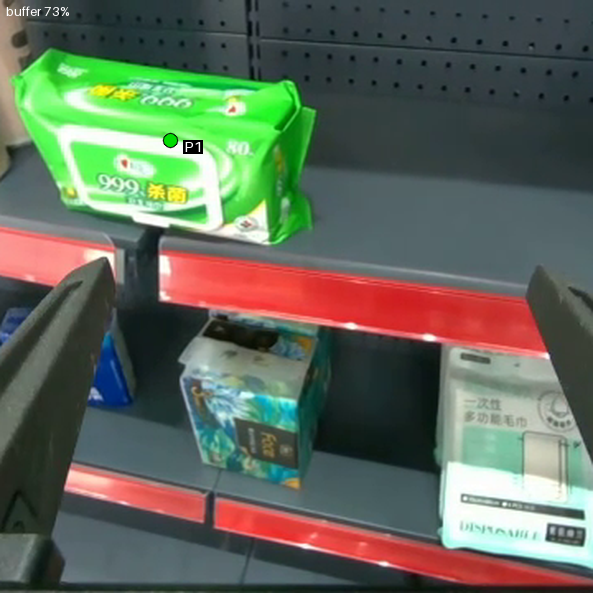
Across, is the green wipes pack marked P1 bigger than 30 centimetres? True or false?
false
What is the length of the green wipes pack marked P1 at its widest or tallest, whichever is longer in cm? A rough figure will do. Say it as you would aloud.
nineteen centimetres
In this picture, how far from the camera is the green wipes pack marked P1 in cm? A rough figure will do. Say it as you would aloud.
thirty-five centimetres
